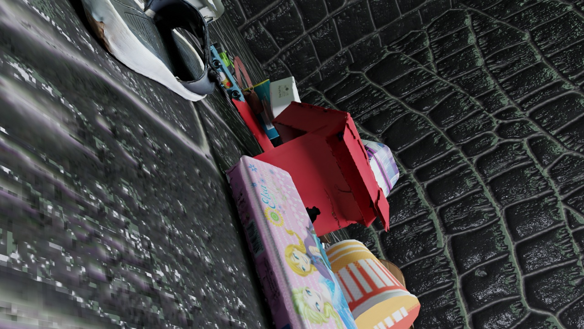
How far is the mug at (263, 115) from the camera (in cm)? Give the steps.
Opposite edges: (261, 82), (270, 140)
Physical size: about 13.2 cm
Size in pixels = sqrt((270 - 261)^2 + (140 - 82)^2) = 59 px
Focal length: about 420 px
Depth = focal length * physical size / size in pixels = 420 * 13.2 / 59 = 94.0 cm
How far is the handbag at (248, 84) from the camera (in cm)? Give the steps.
Opposite edges: (233, 57), (259, 114)
Physical size: about 12.6 cm
Size in pixels = sqrt((259 - 233)^2 + (114 - 57)^2) = 63 px
Depth = focal length * physical size / size in pixels = 420 * 12.6 / 63 = 84.0 cm
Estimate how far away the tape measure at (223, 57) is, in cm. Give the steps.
Opposite edges: (214, 42), (234, 74)
Physical size: about 7.8 cm
Size in pixels = sqrt((234 - 214)^2 + (74 - 42)^2) = 38 px
Depth = focal length * physical size / size in pixels = 420 * 7.8 / 38 = 86.2 cm
